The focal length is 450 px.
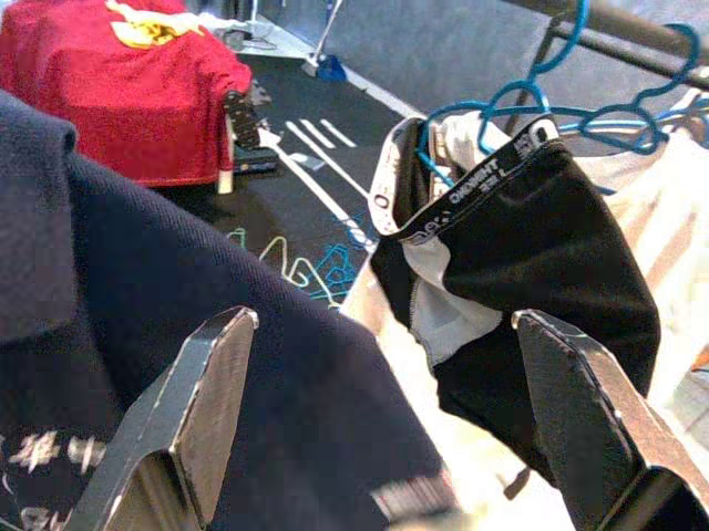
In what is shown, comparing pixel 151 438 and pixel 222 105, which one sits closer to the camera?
pixel 151 438

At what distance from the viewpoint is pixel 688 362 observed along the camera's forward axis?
48.7 centimetres

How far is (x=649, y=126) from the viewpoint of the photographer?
448mm

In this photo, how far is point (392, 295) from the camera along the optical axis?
0.472 metres

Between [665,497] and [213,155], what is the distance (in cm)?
126.4

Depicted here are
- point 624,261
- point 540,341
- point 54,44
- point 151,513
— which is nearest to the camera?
point 151,513

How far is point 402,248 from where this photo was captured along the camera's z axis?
43.0cm

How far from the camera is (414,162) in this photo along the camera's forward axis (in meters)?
0.451

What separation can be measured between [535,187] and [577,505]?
0.911ft

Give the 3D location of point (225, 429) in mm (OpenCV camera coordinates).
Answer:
(-25, 31, 86)

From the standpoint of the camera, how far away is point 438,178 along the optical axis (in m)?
0.447

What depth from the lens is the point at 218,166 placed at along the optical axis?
4.044 ft

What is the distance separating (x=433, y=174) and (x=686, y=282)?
28.7 cm

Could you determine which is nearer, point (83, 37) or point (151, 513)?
point (151, 513)

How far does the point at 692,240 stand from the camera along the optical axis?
445mm

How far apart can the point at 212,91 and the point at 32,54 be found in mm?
470

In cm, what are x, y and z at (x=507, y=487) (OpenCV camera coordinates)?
(32.2, 47.1, 95.8)

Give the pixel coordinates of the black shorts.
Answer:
[532, 254]
